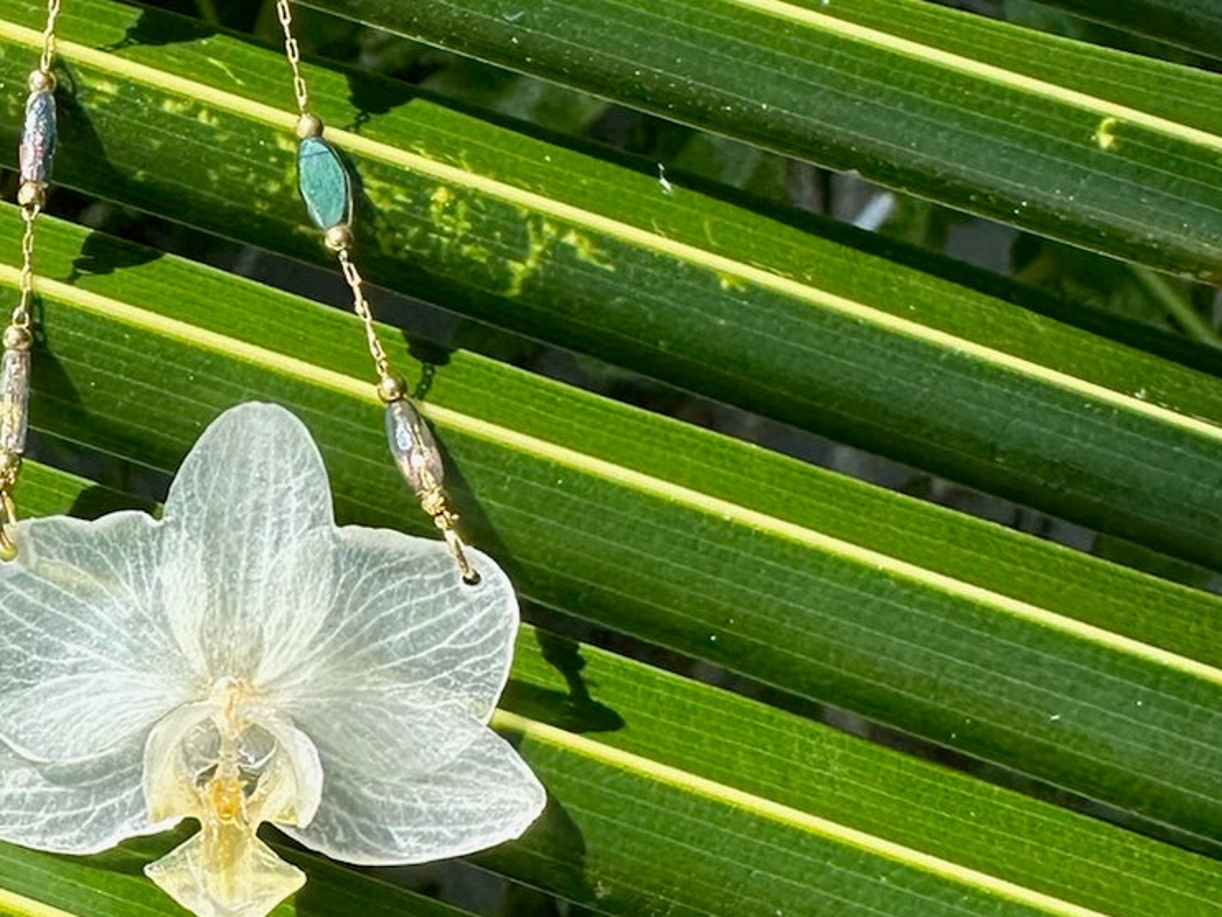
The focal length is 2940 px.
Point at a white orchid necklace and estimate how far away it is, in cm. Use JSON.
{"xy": [253, 538], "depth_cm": 37.6}
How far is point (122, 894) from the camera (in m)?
0.346
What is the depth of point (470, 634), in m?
0.366
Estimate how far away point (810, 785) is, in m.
0.355
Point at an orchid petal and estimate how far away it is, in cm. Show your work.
Position in the image: (68, 637)
Edges: (43, 521), (91, 757)
Apparent size = sqrt((91 - 43)**2 + (757 - 521)**2) = 241 px
Actual size ~ 3.0 cm
Depth = focal length * actual size / apparent size = 2940 * 3.0 / 241 = 36.6 cm
